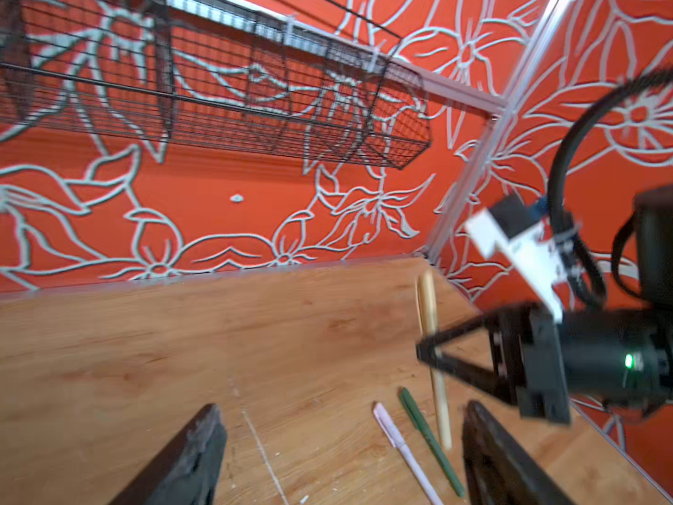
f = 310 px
Query: Point (391, 176) and point (41, 492): which one is nearer to the camera?
Result: point (41, 492)
Query: Point (119, 458) and point (312, 251): which one is nearer to the camera?
Result: point (119, 458)
Query: Point (396, 464) and point (279, 182): which one is nearer to the camera?
Result: point (396, 464)
